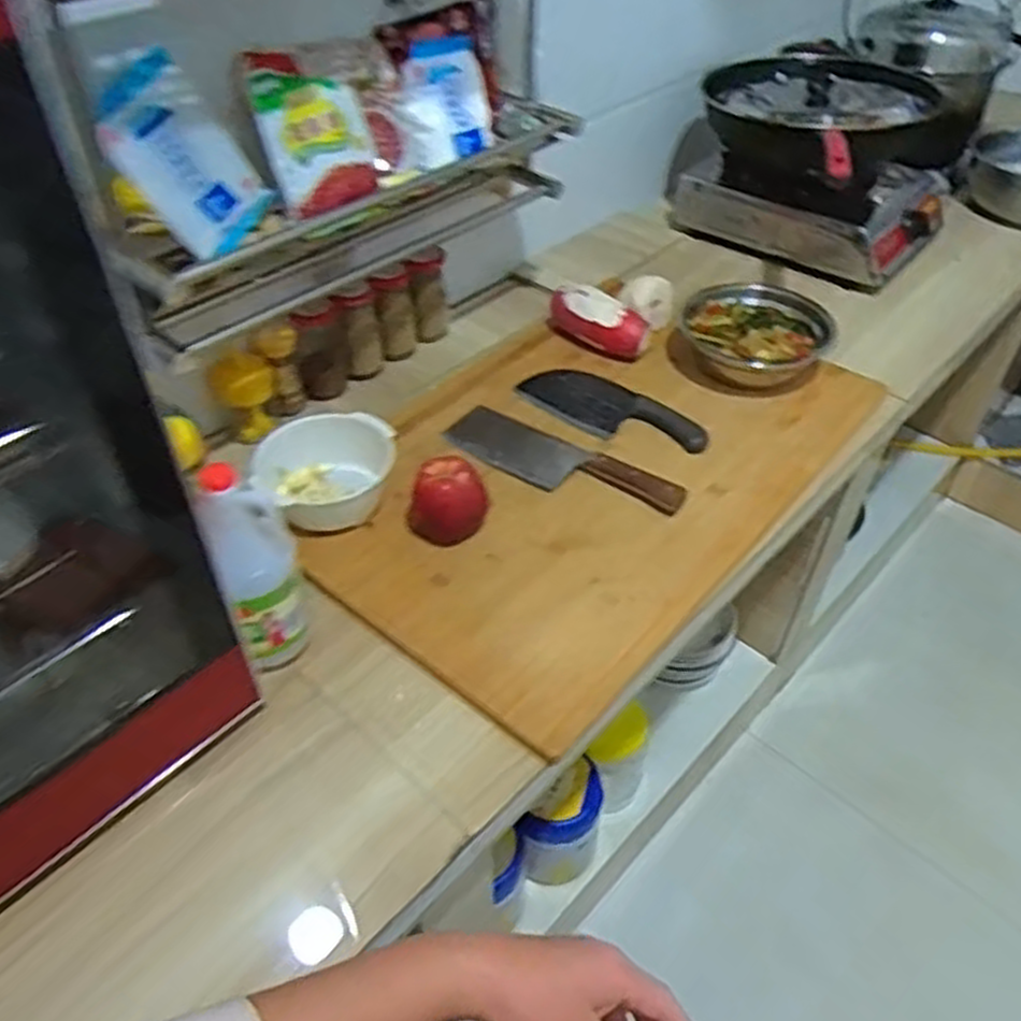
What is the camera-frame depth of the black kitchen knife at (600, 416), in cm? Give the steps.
Edge pixels: (531, 376), (702, 452)
Real span across the line of sight ~ 23.0 cm
Span in pixels = sqrt((702 - 531)**2 + (452 - 376)**2) = 187 px
Focal length ~ 840 px
Distance from the camera = focal length * real span / span in pixels = 840 * 23.0 / 187 = 103.3 cm
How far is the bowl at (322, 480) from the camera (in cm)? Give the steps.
Edge pixels: (248, 467), (393, 467)
Real span across the line of sight ~ 15.4 cm
Span in pixels = 393 - 248 = 145 px
Distance from the camera = focal length * real span / span in pixels = 840 * 15.4 / 145 = 89.2 cm
